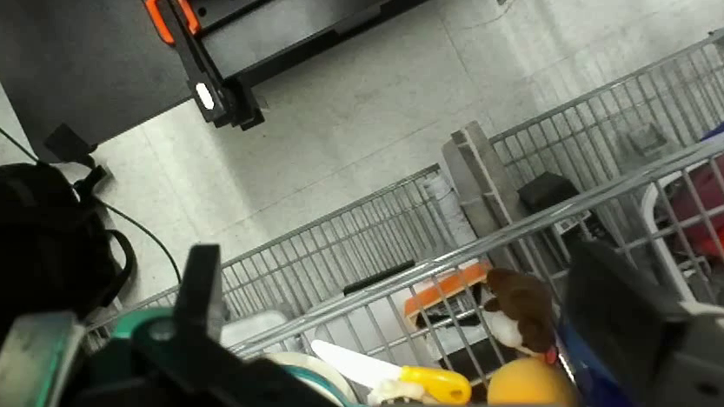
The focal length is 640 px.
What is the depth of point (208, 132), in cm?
126.6
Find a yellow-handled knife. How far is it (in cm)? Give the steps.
Pixel: (367, 370)
Edges: (319, 358), (470, 393)
Apparent size = √((470 - 319)² + (393 - 358)²) = 155 px
Physical size ≈ 12.3 cm
Distance = focal length × physical size / apparent size = 640 × 12.3 / 155 = 50.8 cm
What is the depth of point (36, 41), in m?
0.503
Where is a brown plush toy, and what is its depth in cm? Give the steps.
Pixel: (521, 294)
Edges: (511, 319), (543, 284)
Apparent size = √((543 - 511)² + (319 - 284)²) = 47 px
Physical size ≈ 3.5 cm
Distance = focal length × physical size / apparent size = 640 × 3.5 / 47 = 47.7 cm
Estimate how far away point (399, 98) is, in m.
1.193
